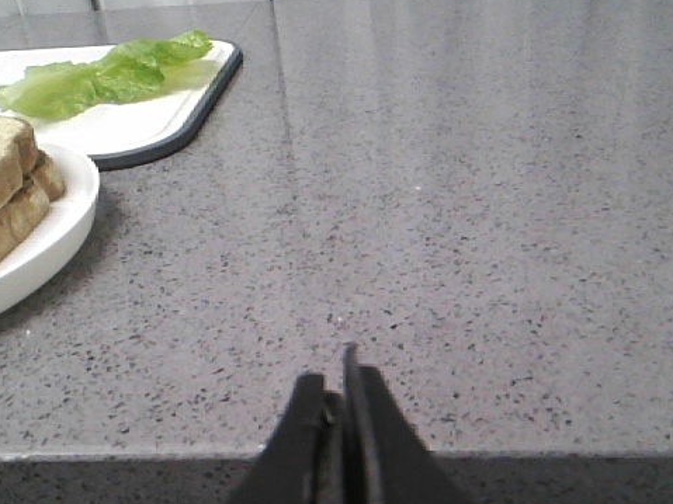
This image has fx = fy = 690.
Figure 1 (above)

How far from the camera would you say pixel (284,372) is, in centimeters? 22.9 centimetres.
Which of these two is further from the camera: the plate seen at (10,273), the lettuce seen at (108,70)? The lettuce.
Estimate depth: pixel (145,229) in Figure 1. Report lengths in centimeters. 31.9 centimetres.
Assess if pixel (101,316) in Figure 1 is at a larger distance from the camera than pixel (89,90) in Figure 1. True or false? False.
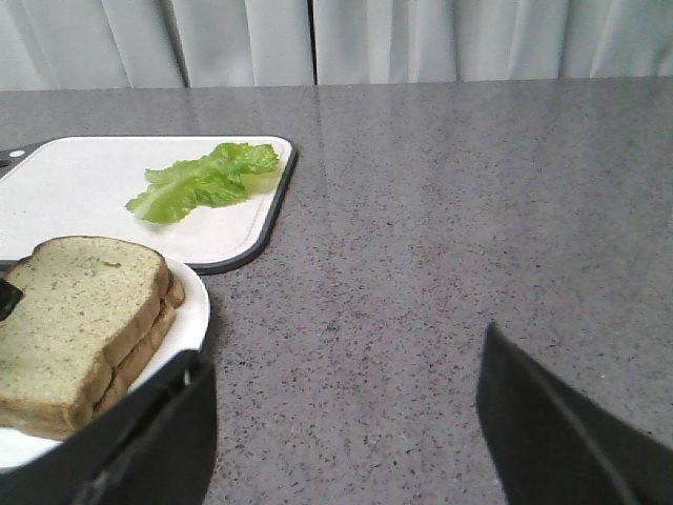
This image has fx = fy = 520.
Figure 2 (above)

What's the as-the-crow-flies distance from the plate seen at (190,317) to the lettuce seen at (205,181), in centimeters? 17.0 centimetres.
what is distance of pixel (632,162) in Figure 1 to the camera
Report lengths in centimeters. 34.4 centimetres.
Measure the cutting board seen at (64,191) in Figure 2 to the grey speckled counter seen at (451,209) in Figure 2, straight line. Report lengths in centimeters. 38.3 centimetres.
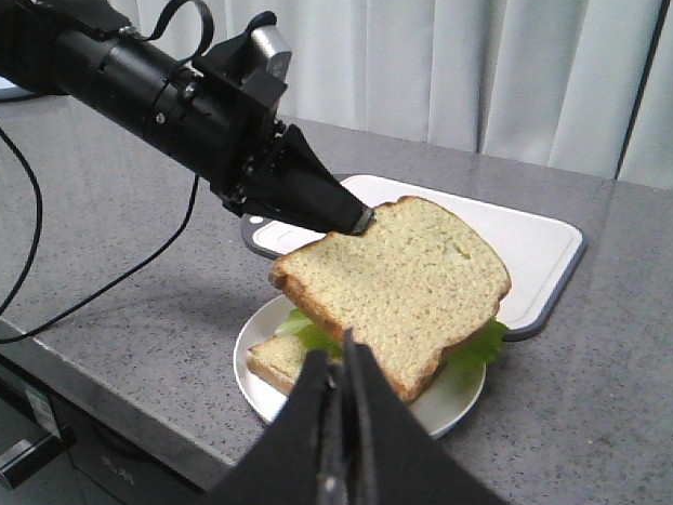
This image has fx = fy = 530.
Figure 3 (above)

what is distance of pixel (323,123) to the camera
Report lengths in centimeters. 96.6 centimetres.
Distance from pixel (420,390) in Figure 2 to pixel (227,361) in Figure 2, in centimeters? 12.5 centimetres.
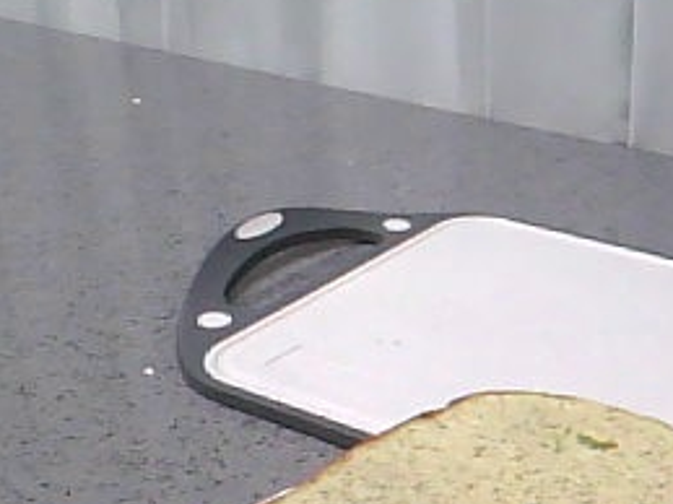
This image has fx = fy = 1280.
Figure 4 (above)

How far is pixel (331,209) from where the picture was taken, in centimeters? 72.3 centimetres.
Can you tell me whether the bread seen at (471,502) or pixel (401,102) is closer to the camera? The bread seen at (471,502).
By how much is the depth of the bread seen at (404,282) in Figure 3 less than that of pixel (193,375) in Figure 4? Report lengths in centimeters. 23.7 centimetres.
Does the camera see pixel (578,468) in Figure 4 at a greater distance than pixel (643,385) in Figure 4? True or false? False.
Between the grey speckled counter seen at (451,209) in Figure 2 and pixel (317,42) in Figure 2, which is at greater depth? Pixel (317,42) in Figure 2.
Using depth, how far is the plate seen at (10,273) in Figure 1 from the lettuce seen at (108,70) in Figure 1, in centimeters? 24.2 centimetres.
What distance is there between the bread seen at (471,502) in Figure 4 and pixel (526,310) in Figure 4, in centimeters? 25.9 centimetres.
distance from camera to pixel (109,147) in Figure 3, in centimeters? 83.9 centimetres.
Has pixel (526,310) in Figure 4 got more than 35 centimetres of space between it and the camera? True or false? True.
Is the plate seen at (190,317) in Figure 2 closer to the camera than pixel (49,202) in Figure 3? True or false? True.
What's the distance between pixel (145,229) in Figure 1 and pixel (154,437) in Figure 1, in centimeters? 13.3 centimetres.
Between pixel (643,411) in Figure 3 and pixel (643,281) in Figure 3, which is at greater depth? Pixel (643,281) in Figure 3.
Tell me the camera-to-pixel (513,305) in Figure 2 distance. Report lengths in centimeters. 36.6 centimetres.
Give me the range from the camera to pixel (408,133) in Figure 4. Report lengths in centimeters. 90.0 centimetres.
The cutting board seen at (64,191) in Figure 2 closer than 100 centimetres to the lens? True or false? True.
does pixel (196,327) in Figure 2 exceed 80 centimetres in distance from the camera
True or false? False.
